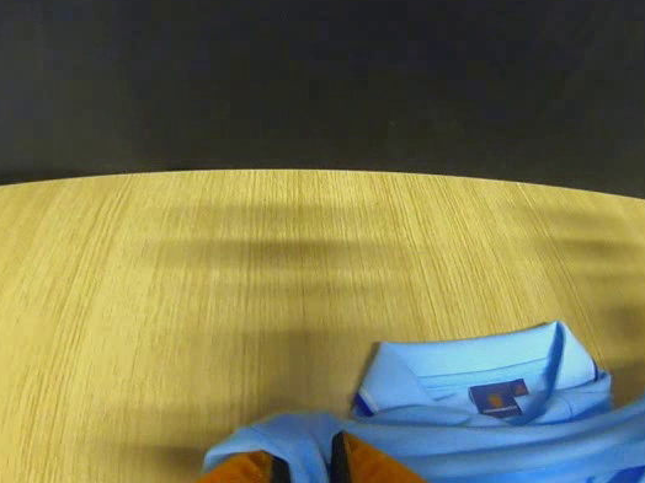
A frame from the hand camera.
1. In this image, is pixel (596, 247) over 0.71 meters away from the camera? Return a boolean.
false
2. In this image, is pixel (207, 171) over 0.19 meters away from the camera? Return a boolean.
true
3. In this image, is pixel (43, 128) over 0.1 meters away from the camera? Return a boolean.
true
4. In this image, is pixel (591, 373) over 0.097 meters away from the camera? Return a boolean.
true
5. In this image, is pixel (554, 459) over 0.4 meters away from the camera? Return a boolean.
false
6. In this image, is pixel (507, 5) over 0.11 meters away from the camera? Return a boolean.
true
